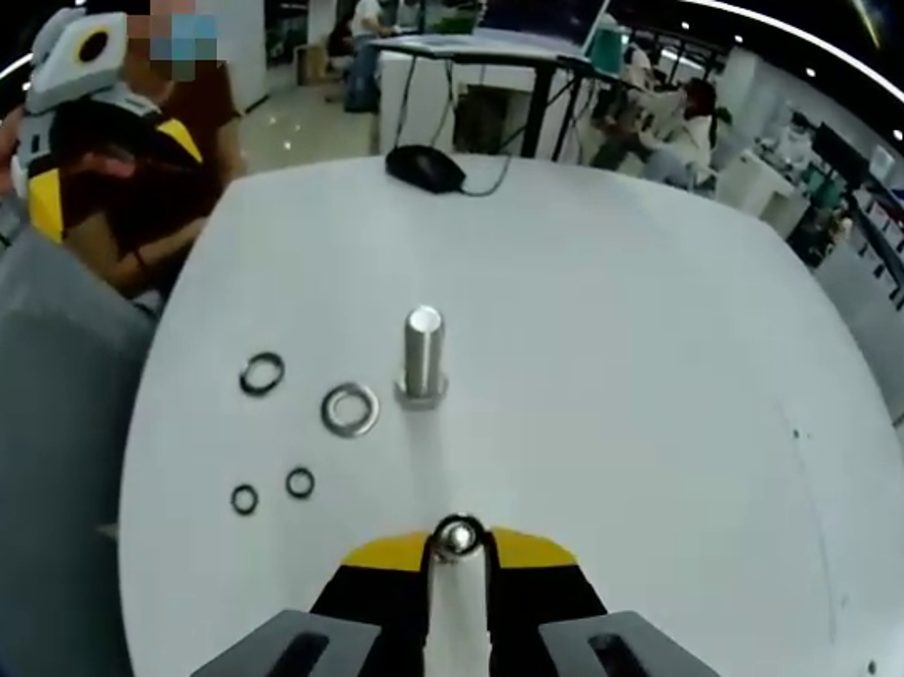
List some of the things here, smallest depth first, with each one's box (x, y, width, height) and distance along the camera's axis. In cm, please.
silver metal bolt: [397, 305, 50, 104]; 20.1 cm
black computer mouse: [385, 145, 80, 48]; 35.4 cm

